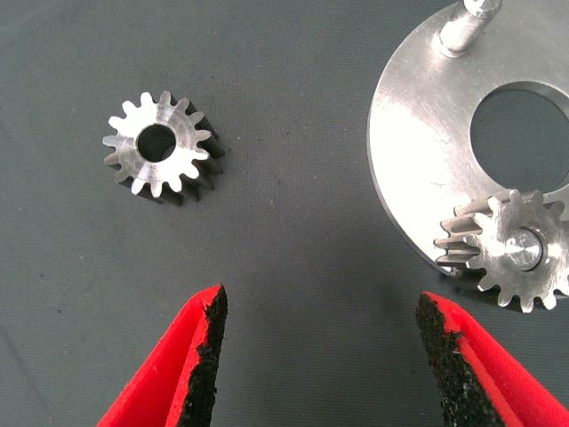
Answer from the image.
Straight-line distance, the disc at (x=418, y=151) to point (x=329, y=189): 4.1 cm.
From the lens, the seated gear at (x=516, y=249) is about 11.8 cm away.
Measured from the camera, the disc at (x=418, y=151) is 14.7 cm away.
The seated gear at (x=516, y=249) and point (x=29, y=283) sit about 19.4 cm from each other.
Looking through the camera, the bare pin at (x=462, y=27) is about 13.5 cm away.
